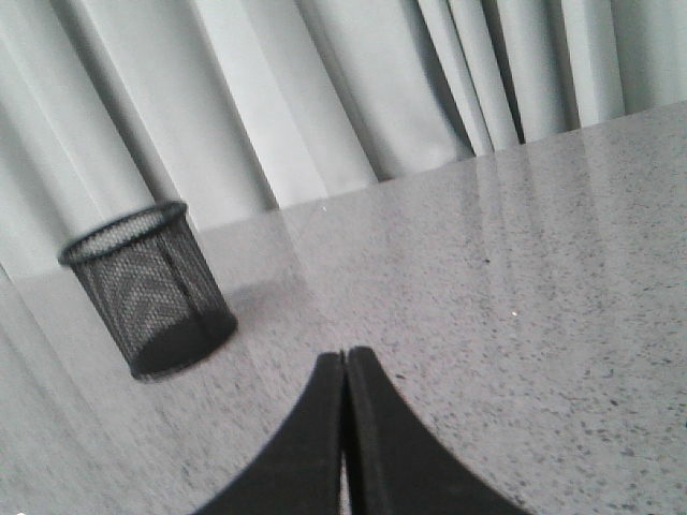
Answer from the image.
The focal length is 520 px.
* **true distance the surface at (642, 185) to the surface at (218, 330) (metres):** 0.321
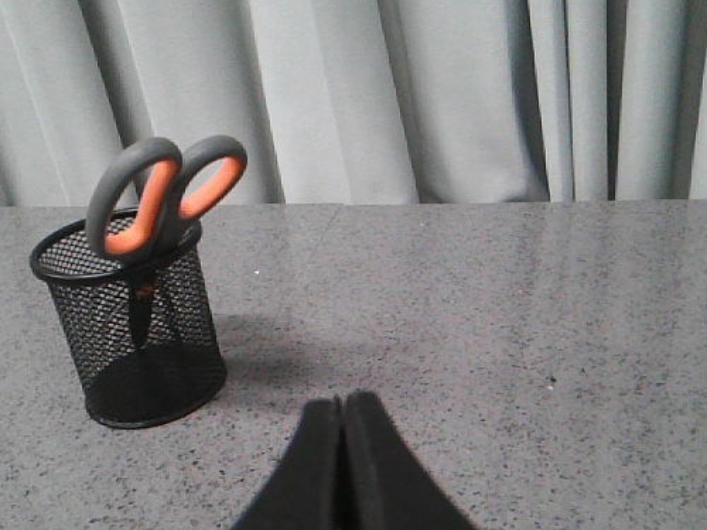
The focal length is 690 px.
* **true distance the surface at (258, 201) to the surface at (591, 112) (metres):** 0.322
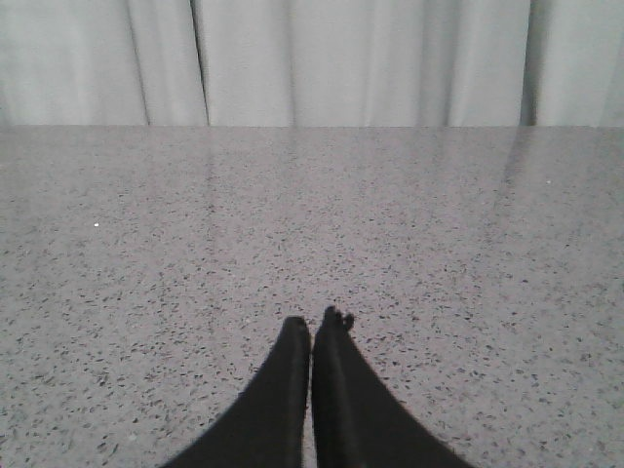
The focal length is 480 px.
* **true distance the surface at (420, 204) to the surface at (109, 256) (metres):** 0.240
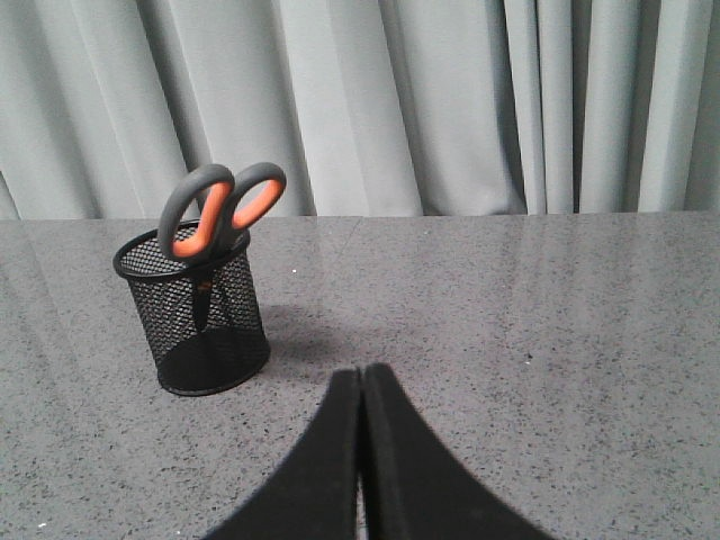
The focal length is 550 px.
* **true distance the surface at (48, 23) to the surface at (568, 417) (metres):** 0.719
